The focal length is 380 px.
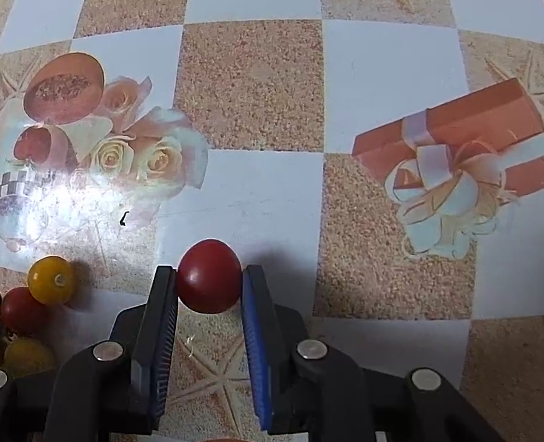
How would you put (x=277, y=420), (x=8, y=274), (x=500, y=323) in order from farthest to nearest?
(x=8, y=274), (x=500, y=323), (x=277, y=420)

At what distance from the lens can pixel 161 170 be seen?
6.12 inches

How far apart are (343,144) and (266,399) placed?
105 mm

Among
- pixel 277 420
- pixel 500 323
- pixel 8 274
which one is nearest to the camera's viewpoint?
pixel 277 420

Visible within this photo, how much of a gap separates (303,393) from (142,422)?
3.4 centimetres

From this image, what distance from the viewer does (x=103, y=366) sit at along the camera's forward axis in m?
0.07

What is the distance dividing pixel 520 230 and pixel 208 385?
0.14 metres

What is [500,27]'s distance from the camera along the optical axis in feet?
0.48

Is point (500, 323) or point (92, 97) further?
point (92, 97)

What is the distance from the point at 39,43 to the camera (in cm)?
17.2

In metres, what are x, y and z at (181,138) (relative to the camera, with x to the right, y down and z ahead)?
(-0.038, -0.035, 0.156)

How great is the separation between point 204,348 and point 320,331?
0.05 meters

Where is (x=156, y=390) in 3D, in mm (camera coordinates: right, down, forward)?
(-23, 36, 72)

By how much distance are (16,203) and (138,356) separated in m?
0.14

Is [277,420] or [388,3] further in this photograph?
[388,3]

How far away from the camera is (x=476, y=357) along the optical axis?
0.13 m

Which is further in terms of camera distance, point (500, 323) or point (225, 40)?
point (225, 40)

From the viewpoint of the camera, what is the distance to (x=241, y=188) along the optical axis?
151 mm

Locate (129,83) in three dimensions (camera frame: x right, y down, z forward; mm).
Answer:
(-66, -65, 162)

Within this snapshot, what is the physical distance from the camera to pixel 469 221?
5.53 inches

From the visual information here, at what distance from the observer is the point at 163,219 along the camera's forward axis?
6.03 inches

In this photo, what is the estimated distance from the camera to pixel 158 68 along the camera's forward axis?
0.16 m

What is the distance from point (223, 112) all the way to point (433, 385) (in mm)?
129
